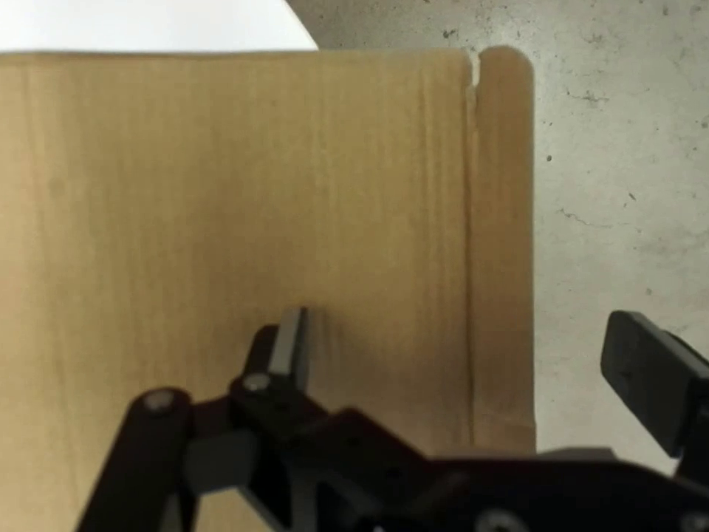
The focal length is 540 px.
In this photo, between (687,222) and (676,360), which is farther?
(687,222)

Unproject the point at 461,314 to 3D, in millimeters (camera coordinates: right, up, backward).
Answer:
(33, -15, -166)

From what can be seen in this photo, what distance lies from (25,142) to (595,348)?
4.379 feet

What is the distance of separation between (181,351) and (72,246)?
0.132 ft

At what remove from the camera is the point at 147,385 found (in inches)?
5.98

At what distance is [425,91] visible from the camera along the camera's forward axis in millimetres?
157

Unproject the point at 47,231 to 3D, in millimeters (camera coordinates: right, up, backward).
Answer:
(-80, 9, -141)

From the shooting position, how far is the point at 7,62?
13.4cm

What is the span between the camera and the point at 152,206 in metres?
0.146

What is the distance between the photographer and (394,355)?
165 mm

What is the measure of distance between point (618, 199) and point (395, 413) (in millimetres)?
1232

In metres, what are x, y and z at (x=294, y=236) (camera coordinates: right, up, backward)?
(-0.017, 0.009, -0.156)

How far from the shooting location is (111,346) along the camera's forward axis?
0.149m

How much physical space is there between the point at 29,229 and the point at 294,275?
2.75 inches

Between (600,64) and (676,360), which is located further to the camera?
(600,64)

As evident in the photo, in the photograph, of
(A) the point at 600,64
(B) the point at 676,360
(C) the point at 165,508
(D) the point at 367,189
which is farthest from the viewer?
(A) the point at 600,64

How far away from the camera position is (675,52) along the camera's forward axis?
121.3 cm

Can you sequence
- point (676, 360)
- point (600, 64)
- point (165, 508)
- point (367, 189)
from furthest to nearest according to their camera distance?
point (600, 64)
point (367, 189)
point (676, 360)
point (165, 508)

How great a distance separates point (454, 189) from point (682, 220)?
135.9 cm

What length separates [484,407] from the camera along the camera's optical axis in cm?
16.6

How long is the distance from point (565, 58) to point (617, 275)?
503mm

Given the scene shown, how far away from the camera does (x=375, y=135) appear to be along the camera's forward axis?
15.6cm
